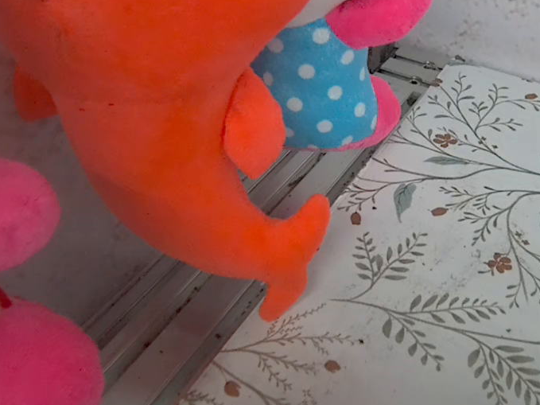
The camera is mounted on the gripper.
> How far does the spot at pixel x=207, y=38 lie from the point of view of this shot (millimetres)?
174 millimetres
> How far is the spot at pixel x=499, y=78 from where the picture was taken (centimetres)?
38.8 centimetres
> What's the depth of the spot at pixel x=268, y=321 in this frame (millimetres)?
264 millimetres
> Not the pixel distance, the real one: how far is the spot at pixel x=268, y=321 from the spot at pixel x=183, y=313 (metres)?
0.042 metres
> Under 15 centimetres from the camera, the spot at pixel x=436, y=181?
no
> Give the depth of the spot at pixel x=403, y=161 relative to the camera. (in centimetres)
33.2 centimetres
